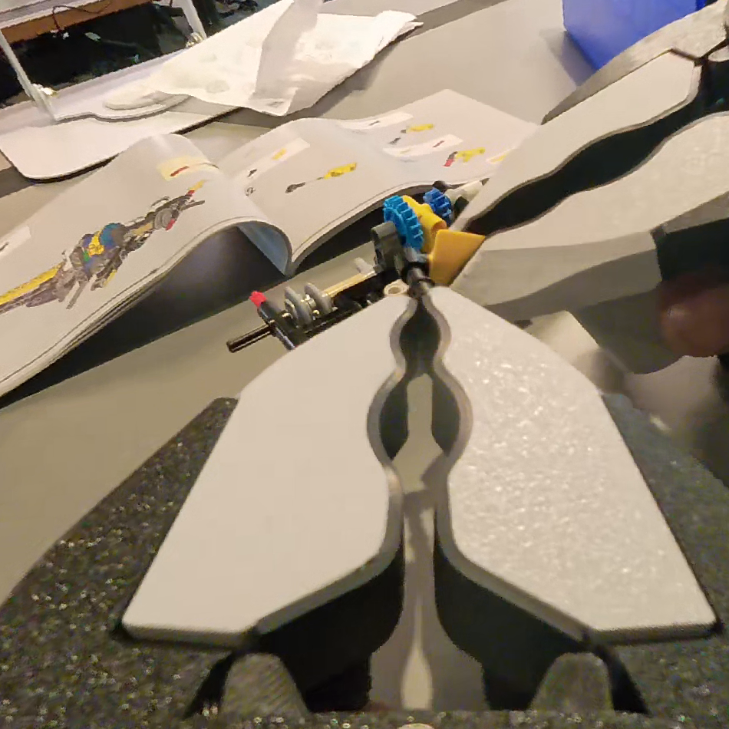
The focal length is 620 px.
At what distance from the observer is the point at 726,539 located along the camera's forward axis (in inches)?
2.74

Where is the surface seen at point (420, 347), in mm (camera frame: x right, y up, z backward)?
(12, 4, -128)

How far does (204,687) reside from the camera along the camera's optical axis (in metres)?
0.062

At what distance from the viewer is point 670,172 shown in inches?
5.28

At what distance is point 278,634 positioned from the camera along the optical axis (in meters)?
0.066

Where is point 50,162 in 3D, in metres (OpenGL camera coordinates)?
(-0.218, 0.143, -0.454)

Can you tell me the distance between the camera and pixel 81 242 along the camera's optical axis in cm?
31.9

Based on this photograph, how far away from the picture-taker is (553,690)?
0.057 metres

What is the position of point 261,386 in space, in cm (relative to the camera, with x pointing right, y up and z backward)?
(-1.6, -0.3, -9.9)

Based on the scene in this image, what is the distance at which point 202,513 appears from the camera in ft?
0.260

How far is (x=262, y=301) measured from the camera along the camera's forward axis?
23.5cm

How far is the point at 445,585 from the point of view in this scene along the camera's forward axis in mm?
73
